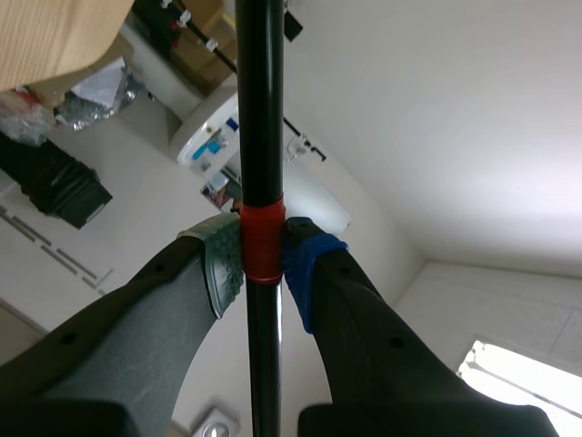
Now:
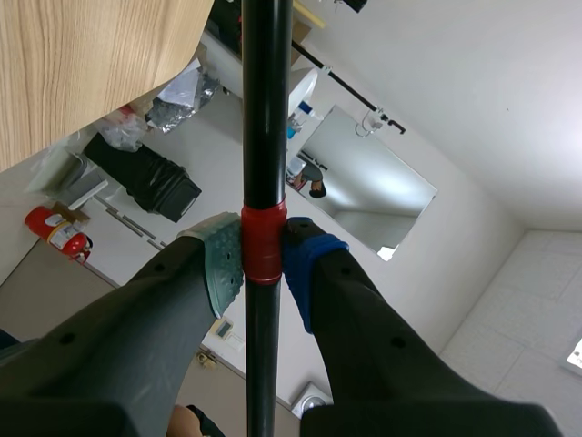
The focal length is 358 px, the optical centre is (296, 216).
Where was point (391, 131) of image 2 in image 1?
[313, 157]
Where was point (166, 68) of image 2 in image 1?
[74, 55]
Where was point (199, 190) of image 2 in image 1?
[110, 196]
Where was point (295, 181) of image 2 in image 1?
[216, 197]
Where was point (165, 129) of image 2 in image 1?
[76, 127]
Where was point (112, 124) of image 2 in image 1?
[11, 112]
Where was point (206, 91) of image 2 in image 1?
[129, 93]
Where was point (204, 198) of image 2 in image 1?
[114, 204]
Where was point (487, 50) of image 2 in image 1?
[402, 95]
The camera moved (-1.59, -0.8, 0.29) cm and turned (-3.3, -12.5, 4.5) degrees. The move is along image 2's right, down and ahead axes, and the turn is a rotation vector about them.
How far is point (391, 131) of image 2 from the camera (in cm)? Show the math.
In image 1: (313, 157)
Lens distortion: small
With the camera's turn undone = (313, 157) rotated by (3.3, 12.5, -4.5) degrees = (388, 129)
Disparity in x = 388 - 391 = -3 px, too small to triangulate
Depth by eye ≈ 237.2 cm
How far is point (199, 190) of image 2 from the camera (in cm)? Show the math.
In image 1: (110, 196)
Lens distortion: small
With the camera's turn undone = (110, 196) rotated by (3.3, 12.5, -4.5) degrees = (198, 188)
Disparity in y = 188 - 190 = -2 px, too small to triangulate
Depth by eye ≈ 218.3 cm
